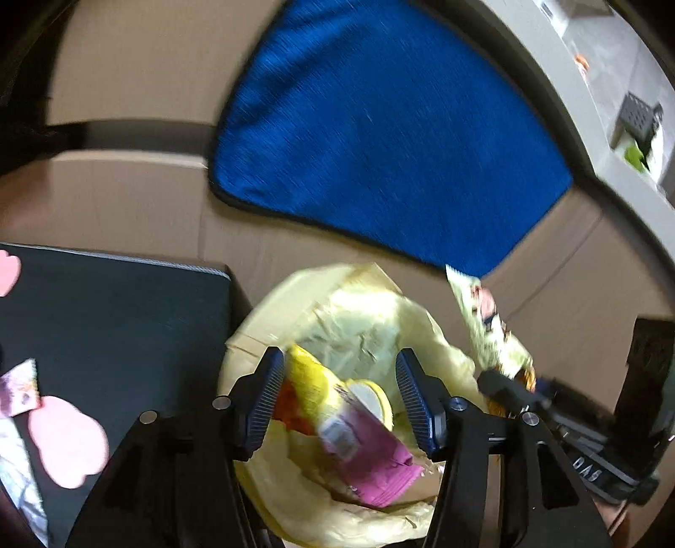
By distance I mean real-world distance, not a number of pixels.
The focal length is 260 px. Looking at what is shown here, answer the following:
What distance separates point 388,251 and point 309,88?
0.552 ft

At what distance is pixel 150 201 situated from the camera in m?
0.150

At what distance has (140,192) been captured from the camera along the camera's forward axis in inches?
5.55

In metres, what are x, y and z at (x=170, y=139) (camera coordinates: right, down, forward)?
(-0.115, -0.100, 0.129)

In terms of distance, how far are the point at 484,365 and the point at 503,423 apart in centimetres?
9.3

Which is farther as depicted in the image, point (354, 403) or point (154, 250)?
point (154, 250)

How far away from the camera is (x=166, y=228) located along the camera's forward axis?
6.76 inches

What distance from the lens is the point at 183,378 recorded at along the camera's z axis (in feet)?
0.463

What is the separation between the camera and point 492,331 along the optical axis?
14.8 cm

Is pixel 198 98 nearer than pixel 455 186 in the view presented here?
Yes

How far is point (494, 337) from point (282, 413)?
13.8cm

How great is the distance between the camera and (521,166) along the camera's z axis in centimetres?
19.2

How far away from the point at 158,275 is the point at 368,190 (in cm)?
18.2

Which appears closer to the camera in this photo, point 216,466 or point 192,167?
point 216,466

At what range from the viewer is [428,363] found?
9.84 inches

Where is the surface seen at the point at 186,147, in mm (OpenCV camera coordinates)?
(-105, -95, 138)

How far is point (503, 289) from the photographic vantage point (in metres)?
0.353
